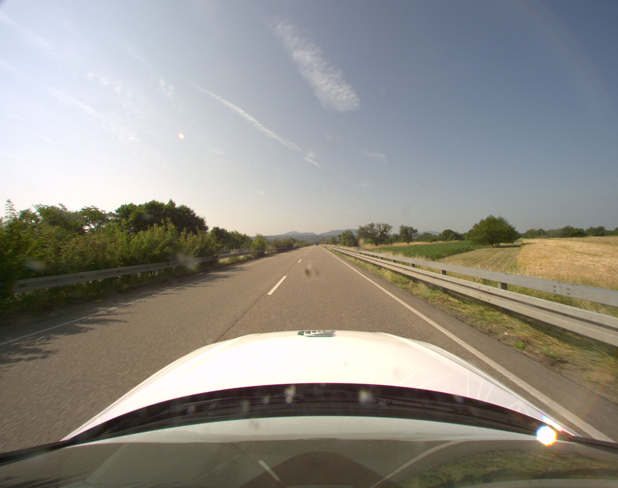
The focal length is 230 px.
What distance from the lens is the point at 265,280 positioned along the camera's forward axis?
382 inches

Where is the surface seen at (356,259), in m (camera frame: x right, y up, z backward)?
(3.75, -1.43, -20.20)

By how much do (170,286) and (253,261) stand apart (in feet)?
40.4

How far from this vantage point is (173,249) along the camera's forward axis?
428 inches

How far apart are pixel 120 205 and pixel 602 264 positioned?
59.1 metres

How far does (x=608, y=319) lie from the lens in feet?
8.18

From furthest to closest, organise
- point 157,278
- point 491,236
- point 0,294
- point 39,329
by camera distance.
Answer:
point 491,236
point 157,278
point 0,294
point 39,329

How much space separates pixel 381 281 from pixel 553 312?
6061mm

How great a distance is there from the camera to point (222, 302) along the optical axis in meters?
6.07

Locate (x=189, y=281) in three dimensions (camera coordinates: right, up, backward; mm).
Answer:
(-5349, -1660, -10025)

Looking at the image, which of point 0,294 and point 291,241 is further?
point 291,241

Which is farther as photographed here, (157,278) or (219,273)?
(219,273)

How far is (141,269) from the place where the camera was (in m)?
9.24

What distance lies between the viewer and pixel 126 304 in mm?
6168

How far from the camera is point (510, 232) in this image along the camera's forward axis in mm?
62346

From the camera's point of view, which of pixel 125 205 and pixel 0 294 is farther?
pixel 125 205

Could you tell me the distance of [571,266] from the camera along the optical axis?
1492 cm

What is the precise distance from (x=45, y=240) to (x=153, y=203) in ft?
132

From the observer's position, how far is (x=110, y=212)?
4151 cm

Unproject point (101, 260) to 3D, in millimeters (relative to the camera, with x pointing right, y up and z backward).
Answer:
(-6937, -570, -7575)

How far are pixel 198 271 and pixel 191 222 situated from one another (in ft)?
120

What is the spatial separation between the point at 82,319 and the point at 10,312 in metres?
1.88

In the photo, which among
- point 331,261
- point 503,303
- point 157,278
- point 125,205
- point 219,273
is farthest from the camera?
point 125,205
